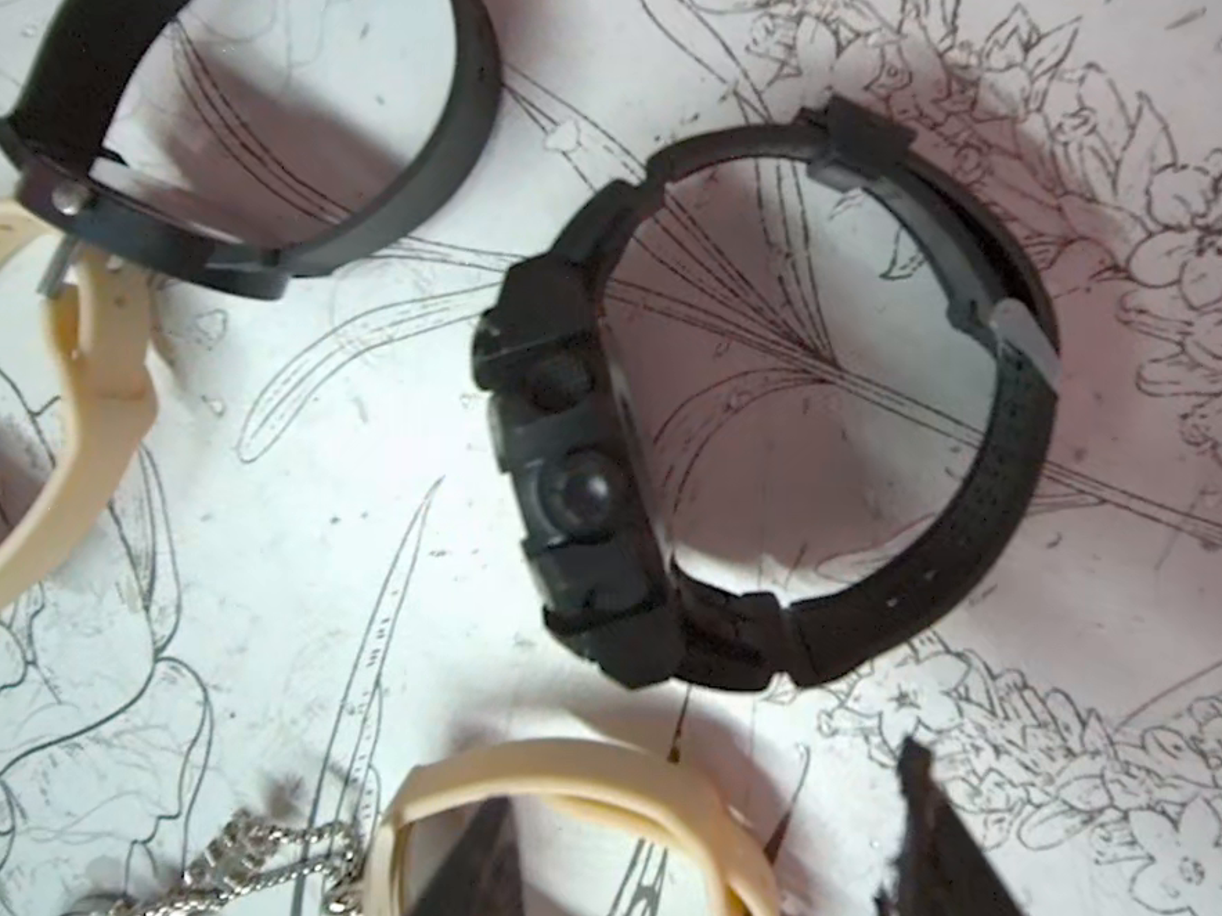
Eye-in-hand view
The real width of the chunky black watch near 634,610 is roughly eight centimetres.
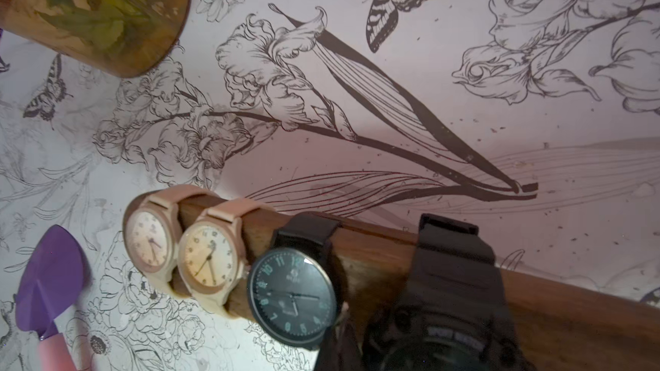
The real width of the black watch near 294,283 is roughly four centimetres.
